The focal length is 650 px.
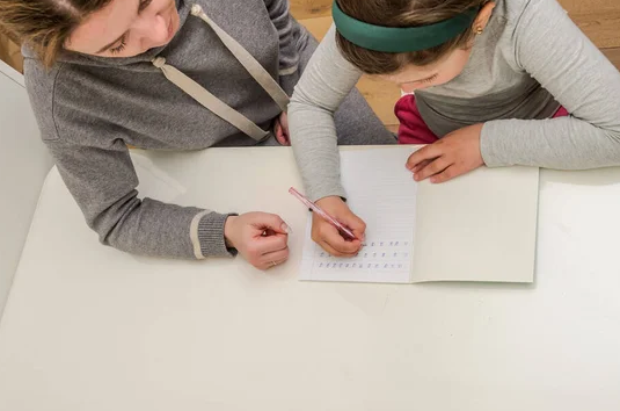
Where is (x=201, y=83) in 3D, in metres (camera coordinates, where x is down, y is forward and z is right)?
(-0.19, 1.04, -0.17)

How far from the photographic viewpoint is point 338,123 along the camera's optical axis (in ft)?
3.85

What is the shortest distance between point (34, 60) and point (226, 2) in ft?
0.97

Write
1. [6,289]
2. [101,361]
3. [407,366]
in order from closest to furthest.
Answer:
1. [407,366]
2. [101,361]
3. [6,289]

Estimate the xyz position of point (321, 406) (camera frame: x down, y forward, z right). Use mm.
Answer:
(240, 779, 14)

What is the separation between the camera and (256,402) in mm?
809

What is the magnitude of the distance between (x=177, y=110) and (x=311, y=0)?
101 cm

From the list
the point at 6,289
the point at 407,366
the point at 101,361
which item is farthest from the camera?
the point at 6,289

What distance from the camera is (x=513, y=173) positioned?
82 cm

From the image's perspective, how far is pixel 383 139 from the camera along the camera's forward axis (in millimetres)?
1203

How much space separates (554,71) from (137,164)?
2.15 ft

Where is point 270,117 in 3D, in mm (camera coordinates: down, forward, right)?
(-159, 1187, -72)

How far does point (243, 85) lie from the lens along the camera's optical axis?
110 cm

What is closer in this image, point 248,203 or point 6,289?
point 248,203

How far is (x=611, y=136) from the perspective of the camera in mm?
756

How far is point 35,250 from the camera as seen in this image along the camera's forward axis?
3.43 feet

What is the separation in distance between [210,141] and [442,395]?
1.79 ft

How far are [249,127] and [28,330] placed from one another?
0.47 metres

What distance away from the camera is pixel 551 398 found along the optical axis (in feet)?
2.28

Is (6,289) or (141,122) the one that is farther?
(6,289)

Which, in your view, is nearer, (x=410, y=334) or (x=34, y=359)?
(x=410, y=334)

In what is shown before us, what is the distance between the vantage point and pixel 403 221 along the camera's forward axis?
86 cm

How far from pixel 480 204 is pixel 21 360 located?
2.26ft
